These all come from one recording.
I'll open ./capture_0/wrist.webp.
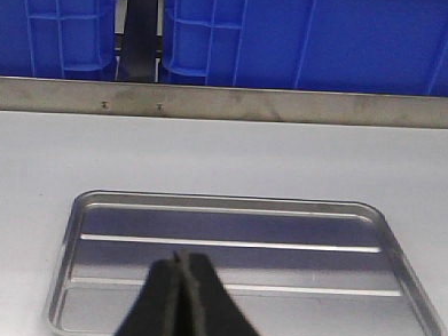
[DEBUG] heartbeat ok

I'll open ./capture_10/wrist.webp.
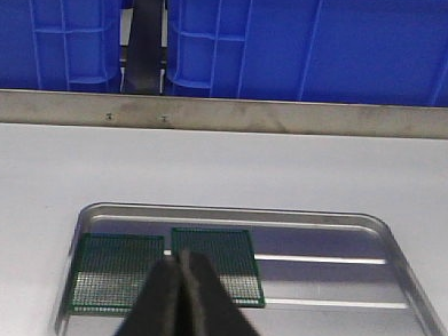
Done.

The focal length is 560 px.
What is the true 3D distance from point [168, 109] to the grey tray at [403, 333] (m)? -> Roughly 0.300 m in a straight line.
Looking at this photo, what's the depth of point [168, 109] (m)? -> About 0.551 m.
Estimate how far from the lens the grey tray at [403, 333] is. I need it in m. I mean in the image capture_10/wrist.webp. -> About 0.354 m.
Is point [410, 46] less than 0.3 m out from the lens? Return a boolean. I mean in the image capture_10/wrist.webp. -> False
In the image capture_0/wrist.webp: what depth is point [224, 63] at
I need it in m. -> It's roughly 0.540 m from the lens.
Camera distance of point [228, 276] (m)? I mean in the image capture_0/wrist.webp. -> It's about 0.372 m away.
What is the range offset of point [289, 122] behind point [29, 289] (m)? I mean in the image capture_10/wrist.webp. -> By about 0.208 m.
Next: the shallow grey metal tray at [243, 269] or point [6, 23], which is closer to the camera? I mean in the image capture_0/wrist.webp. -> That's the shallow grey metal tray at [243, 269].
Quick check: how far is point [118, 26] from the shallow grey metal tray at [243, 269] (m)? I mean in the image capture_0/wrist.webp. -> Around 0.365 m, point to point.
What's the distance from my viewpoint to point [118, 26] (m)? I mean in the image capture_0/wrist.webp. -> Estimated at 0.629 m.
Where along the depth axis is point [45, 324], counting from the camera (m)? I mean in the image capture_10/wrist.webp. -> The depth is 0.334 m.
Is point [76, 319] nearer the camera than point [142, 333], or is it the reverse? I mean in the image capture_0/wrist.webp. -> It's point [142, 333].
